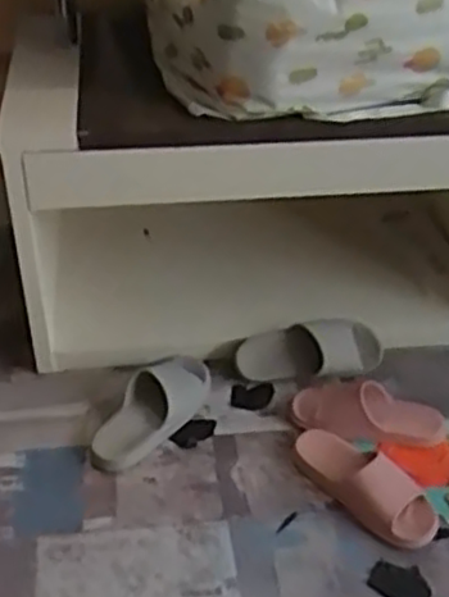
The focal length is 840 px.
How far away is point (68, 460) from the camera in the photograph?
4.278 ft

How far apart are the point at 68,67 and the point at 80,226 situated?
0.43 m

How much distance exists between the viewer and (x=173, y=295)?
60.60 inches

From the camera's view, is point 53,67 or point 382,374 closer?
point 53,67

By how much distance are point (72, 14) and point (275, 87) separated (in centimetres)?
40.2

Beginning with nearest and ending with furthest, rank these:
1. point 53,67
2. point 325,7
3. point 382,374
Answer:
point 325,7
point 53,67
point 382,374

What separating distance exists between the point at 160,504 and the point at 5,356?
406 millimetres

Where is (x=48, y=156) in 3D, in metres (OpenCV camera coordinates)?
(-0.250, -0.201, 1.181)

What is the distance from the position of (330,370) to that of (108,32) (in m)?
0.66

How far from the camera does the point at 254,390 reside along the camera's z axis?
1421mm

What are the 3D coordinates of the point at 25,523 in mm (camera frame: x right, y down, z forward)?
(-284, 319, 1217)

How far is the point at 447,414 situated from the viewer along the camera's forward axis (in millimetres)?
1413

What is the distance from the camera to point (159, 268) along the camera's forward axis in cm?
156.7

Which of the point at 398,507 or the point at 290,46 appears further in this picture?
the point at 398,507

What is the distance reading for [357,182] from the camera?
4.356 ft

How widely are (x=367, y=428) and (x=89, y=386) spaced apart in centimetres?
46.5

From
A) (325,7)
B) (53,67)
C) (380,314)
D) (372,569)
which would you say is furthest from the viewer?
(380,314)

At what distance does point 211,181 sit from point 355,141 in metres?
0.23

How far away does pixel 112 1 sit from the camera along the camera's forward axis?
1.29m

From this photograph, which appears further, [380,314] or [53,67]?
[380,314]

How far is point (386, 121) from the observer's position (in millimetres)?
1279

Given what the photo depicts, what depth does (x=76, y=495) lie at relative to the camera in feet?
4.14

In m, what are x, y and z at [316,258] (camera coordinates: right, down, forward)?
(0.184, -0.082, 1.695)
